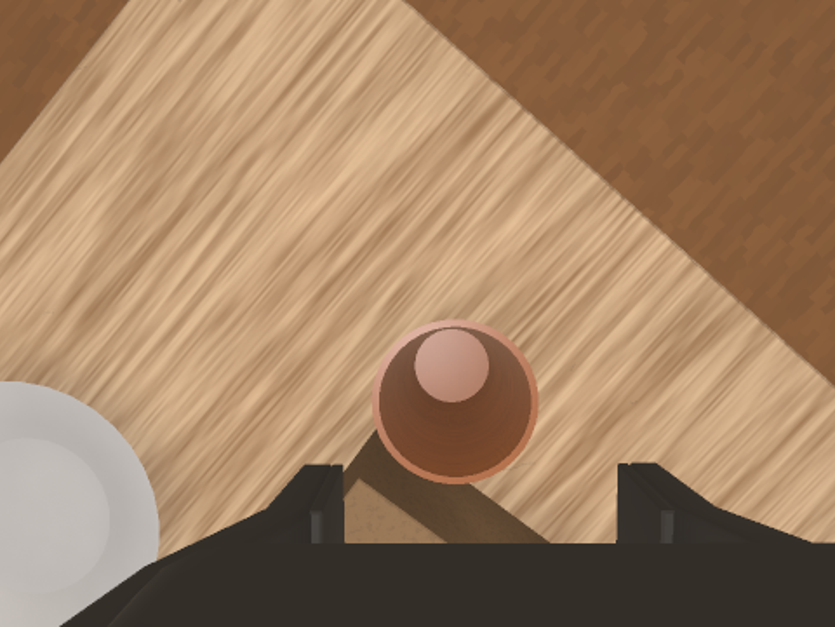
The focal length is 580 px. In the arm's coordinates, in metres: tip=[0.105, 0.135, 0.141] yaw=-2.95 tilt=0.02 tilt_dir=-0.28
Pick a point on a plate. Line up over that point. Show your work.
Plate: pixel (11, 509)
Where the gripper would land: (458, 362)
Error right in the picture ~ -0.265 m
Error up in the picture ~ -0.087 m
Picture right, in the arm's axes = (cos(yaw), sin(yaw)) = (cos(-2.95), sin(-2.95)) = (-0.982, -0.190)
Picture up, in the arm's axes = (-sin(yaw), cos(yaw)) = (0.190, -0.982)
Move = error right * picture right + error up * picture up = -0.265 * (-0.982, -0.190) + (-0.087) * (0.190, -0.982) = (0.244, 0.136) m
New position = tip + move = (0.105, 0.135) + (0.244, 0.136) = (0.349, 0.271) m
Length of the move = sqrt(0.244**2 + 0.136**2) = 0.279 m
Lined up to begin with (within 0.02 m)? 0.279 >= 0.02, so no
